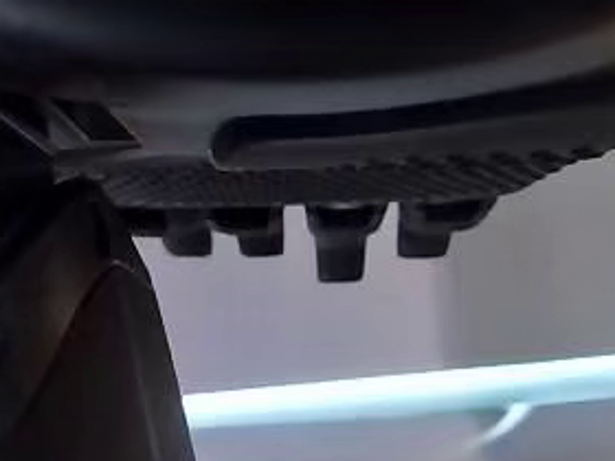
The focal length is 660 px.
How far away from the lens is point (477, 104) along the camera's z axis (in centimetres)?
6.6

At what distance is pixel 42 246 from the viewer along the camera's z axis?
56 mm

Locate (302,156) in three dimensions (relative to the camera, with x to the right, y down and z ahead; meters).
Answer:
(-0.001, -0.007, 0.070)

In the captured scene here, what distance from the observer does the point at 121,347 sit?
0.064 metres

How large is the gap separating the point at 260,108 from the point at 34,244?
0.078 ft

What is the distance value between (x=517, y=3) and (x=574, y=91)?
13 millimetres

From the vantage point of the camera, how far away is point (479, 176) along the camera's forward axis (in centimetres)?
8.4

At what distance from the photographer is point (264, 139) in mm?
67

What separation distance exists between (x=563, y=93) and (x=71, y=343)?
5.0 centimetres

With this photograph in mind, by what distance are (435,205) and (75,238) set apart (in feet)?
0.195

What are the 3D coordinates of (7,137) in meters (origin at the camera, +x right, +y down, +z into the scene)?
(-0.028, -0.009, 0.062)

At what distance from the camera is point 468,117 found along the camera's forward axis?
6.7 centimetres

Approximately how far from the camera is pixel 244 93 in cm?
5.9

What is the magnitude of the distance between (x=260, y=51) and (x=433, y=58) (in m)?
0.014

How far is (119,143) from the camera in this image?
2.61 inches

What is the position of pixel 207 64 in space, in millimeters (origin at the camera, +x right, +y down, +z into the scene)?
(-8, -13, 56)

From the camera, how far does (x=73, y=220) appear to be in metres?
0.062
